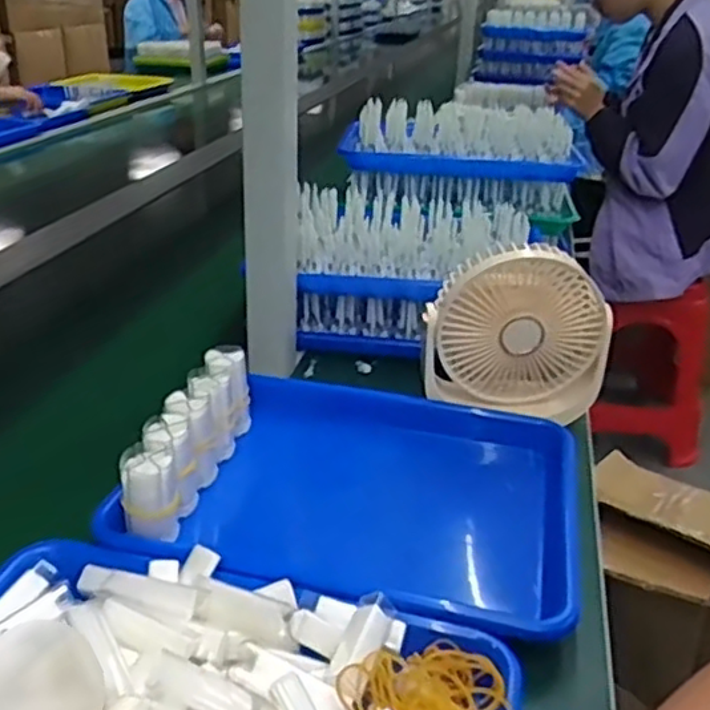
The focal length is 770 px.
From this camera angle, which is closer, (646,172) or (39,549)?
(39,549)

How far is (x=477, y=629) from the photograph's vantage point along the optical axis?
47.1cm

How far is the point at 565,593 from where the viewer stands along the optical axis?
1.647 ft

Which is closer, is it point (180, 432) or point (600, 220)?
point (180, 432)

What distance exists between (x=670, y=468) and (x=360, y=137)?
1306mm

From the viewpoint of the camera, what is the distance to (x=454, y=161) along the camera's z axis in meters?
0.989

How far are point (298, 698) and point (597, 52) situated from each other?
259.1 centimetres

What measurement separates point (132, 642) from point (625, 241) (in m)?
1.461

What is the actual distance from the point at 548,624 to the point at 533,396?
0.283 m

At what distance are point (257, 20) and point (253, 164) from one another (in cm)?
12.0

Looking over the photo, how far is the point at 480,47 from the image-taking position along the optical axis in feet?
6.786

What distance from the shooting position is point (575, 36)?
74.80 inches

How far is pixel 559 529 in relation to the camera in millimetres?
553

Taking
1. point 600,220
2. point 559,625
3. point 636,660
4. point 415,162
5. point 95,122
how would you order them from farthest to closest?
point 95,122 → point 600,220 → point 415,162 → point 636,660 → point 559,625

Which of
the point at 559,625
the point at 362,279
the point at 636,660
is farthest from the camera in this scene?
the point at 362,279

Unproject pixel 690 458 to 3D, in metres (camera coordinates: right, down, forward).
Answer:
(0.828, 0.253, 1.949)

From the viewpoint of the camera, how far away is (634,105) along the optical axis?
1.505 metres

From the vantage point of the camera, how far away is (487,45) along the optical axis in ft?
6.732

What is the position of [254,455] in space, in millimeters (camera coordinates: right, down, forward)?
(-91, 90, 699)

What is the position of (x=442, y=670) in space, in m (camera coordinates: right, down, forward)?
(0.049, 0.179, 0.447)

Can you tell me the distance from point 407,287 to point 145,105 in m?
1.708

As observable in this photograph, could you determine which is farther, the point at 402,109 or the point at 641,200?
the point at 641,200

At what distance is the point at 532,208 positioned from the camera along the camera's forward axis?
1008 millimetres
